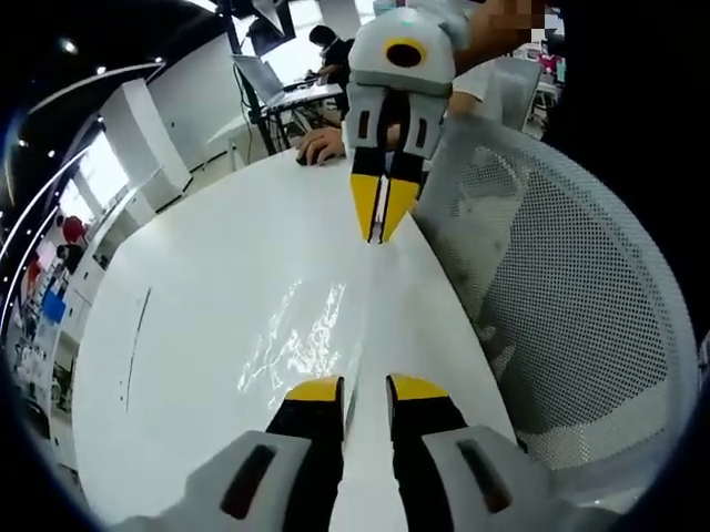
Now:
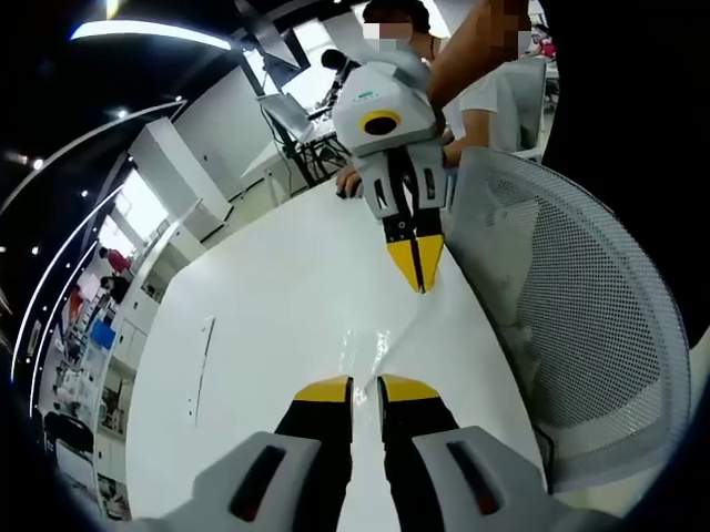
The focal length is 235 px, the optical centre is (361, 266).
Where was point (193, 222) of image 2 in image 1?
[151, 190]
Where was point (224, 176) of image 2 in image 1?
[188, 145]
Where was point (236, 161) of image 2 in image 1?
[203, 129]
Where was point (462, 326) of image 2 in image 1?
[431, 316]
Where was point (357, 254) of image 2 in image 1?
[309, 223]
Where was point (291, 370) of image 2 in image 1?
[221, 356]
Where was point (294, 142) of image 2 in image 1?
[261, 106]
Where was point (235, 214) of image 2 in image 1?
[194, 185]
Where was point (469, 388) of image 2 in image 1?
hidden
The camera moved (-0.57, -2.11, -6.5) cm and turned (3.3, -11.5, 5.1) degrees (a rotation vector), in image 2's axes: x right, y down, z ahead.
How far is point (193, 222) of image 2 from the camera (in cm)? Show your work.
In image 1: (151, 190)
Lens distortion: too large to triangulate
Depth by eye ≈ 333.0 cm
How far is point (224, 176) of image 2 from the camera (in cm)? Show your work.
In image 1: (188, 145)
Lens distortion: too large to triangulate
Depth by eye ≈ 409.3 cm
